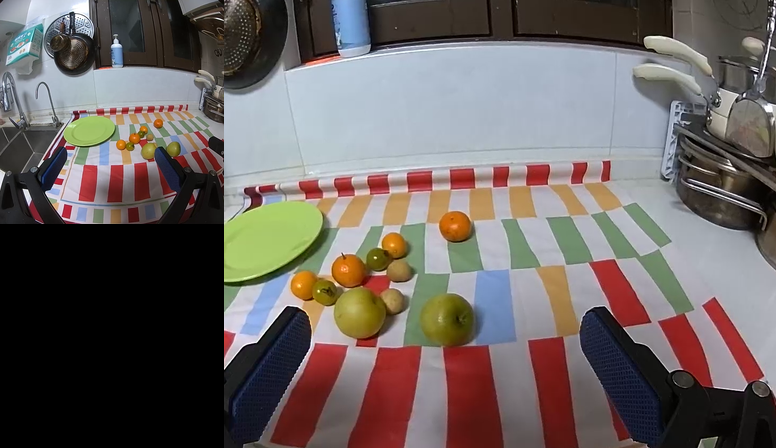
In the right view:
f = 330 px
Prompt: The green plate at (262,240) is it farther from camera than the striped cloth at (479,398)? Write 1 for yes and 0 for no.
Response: 1

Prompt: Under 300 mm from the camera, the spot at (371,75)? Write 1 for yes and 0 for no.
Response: 0

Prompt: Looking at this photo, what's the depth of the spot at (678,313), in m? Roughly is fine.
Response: Approximately 0.32 m

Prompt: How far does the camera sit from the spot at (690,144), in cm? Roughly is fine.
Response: Approximately 49 cm

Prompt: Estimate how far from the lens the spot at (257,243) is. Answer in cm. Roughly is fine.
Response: Approximately 40 cm

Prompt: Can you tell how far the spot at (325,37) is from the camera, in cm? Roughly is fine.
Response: Approximately 47 cm

